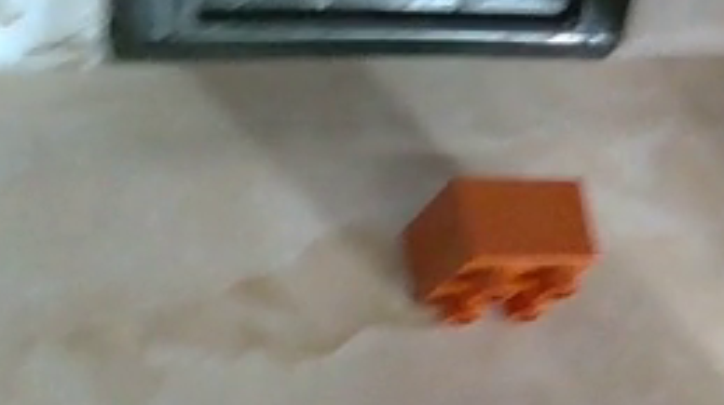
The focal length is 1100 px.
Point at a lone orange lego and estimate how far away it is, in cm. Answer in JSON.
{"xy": [501, 249], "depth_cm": 22.7}
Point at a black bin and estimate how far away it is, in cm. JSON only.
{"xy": [356, 20], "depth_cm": 23.4}
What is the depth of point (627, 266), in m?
0.28
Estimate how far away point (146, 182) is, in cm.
23.3
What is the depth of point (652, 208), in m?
0.29
